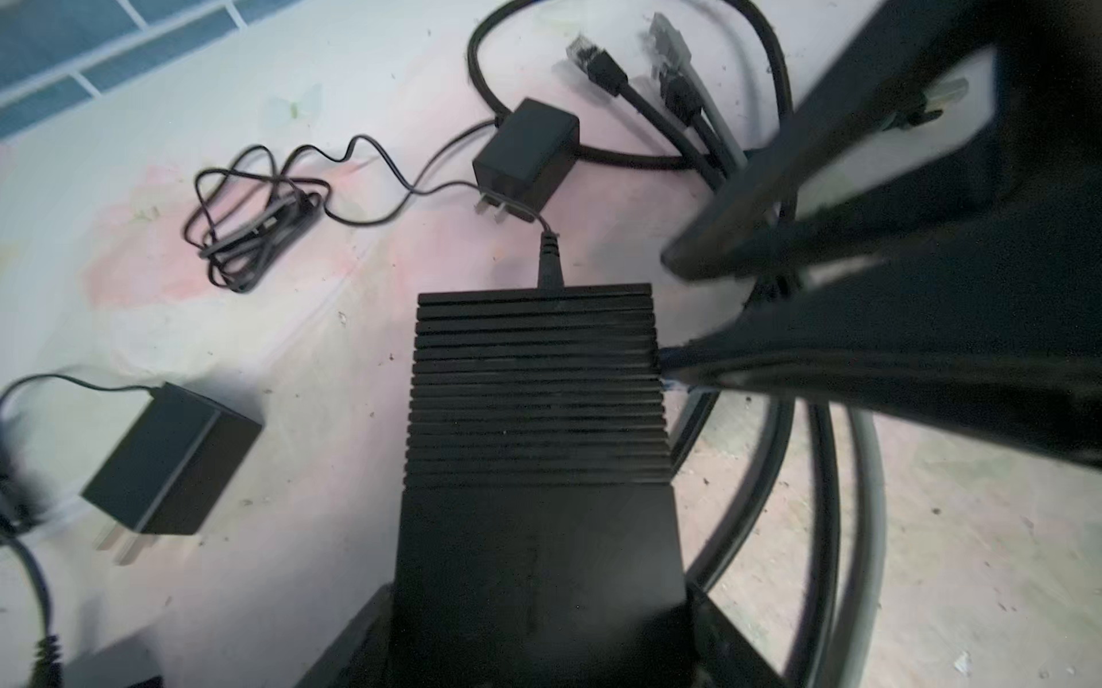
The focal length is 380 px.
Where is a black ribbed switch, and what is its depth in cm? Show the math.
Pixel: (537, 418)
Edge pixels: (405, 487), (668, 484)
Size in pixels = √((668 - 405)² + (487 - 484)²) = 263 px
Actual size ≈ 6.2 cm
Depth = focal length · actual size / size in pixels = 380 · 6.2 / 263 = 9.0 cm
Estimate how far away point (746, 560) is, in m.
0.143
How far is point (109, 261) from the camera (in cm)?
22.9
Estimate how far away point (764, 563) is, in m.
0.142
